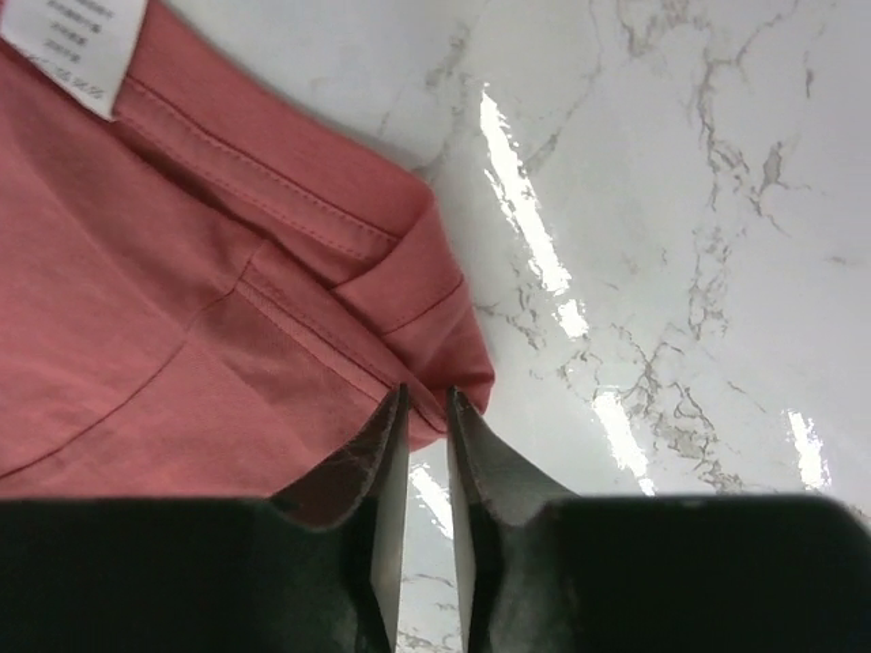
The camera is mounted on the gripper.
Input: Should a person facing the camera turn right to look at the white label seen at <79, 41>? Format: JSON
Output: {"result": "yes"}
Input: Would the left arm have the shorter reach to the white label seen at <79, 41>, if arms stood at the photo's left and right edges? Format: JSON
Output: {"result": "yes"}
